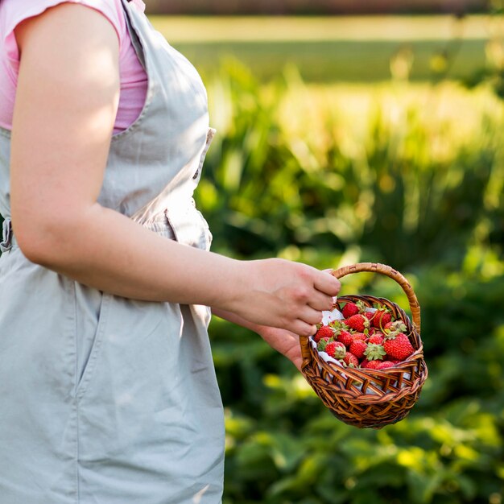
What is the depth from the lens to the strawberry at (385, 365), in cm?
202.7
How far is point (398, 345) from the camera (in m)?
2.053
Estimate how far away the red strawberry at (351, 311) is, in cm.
214.6
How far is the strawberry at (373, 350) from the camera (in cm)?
204.6
